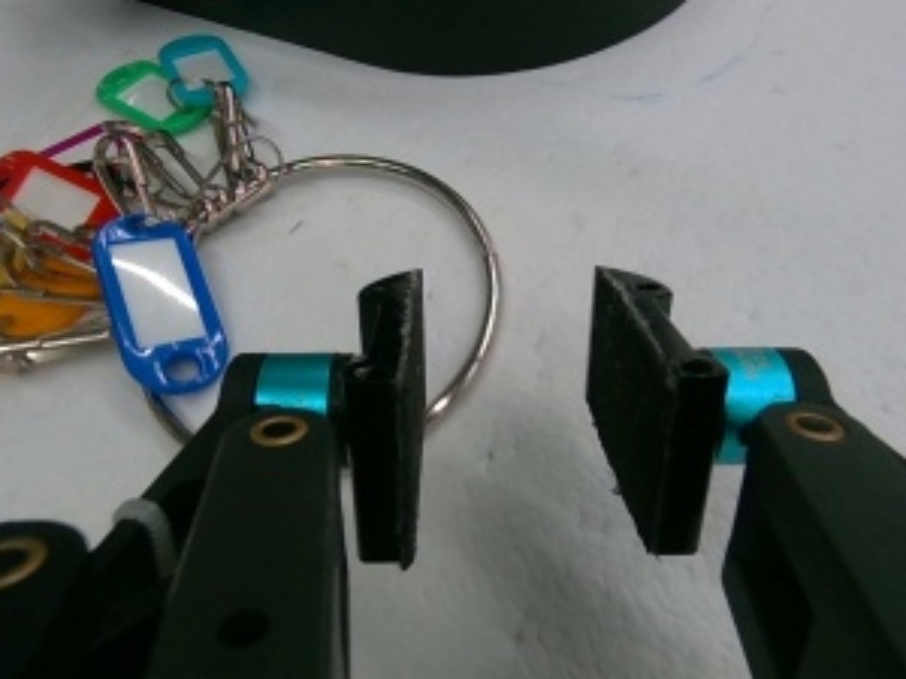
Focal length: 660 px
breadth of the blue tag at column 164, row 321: 0.020 m.
